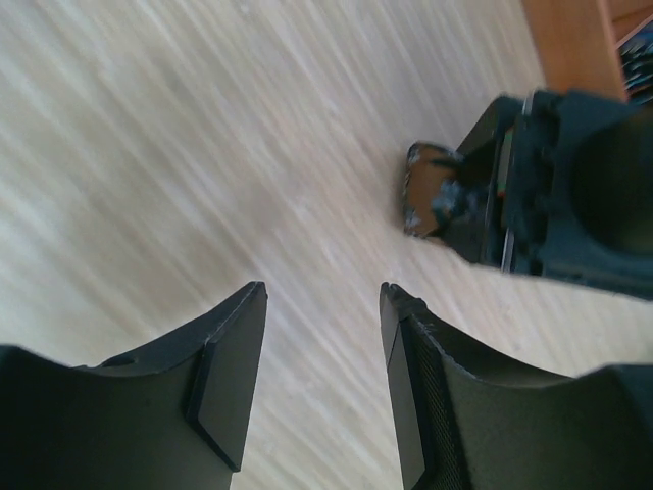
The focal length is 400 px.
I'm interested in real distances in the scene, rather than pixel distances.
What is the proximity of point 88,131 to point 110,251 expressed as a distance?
0.174 ft

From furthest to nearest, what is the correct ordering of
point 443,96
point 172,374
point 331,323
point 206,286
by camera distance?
point 443,96, point 331,323, point 206,286, point 172,374

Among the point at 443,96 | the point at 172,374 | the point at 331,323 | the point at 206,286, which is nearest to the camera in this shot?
the point at 172,374

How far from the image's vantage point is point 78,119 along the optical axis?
0.555 feet

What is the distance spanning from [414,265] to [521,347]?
131 millimetres

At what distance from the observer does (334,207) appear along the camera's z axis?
228mm

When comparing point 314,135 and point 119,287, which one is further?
point 314,135

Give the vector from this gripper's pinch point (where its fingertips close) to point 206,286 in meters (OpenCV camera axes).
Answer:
(-0.058, 0.003, 0.050)

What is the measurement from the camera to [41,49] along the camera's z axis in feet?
0.529

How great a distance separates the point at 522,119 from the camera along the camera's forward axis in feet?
0.539

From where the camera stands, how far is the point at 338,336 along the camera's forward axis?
0.775 ft

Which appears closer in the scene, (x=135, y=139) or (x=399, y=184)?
(x=135, y=139)

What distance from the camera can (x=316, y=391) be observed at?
0.763ft

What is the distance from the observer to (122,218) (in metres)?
0.180

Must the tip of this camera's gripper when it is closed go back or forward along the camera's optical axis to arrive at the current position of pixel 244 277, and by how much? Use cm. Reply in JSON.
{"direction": "forward", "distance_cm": 5.9}

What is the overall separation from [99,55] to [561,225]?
0.672ft

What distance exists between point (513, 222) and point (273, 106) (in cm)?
12.9

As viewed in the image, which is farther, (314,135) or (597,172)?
(314,135)

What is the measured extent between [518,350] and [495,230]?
0.610 ft

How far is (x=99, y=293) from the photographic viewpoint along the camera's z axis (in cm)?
17.8

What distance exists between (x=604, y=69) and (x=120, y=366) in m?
0.329

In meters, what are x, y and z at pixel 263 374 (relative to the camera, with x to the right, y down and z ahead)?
(-0.035, 0.070, 0.216)

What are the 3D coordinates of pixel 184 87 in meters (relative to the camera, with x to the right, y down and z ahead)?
(-0.068, -0.074, 0.187)

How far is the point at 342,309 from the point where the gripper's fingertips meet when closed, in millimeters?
90

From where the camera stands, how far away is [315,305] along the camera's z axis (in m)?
0.228

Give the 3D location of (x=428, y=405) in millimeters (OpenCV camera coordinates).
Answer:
(21, 34, 84)

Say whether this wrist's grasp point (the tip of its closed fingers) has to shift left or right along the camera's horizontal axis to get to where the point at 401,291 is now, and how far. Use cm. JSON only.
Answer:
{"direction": "right", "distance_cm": 2.7}
